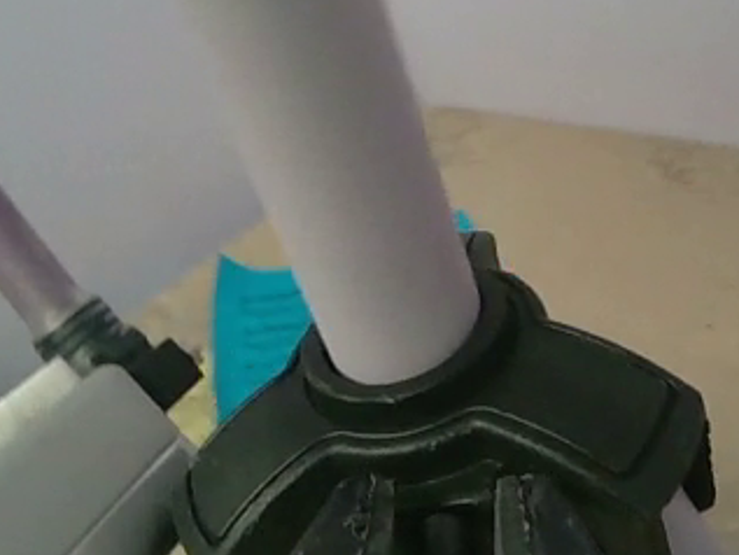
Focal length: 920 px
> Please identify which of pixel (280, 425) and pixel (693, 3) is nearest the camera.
pixel (280, 425)
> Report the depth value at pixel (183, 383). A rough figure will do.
137 mm
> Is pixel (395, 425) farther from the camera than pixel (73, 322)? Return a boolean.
false
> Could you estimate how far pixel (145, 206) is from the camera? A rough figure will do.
812 mm
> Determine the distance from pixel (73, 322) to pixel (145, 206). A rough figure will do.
693 mm
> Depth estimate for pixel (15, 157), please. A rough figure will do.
730 mm
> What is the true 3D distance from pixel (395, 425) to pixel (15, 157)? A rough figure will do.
699 mm
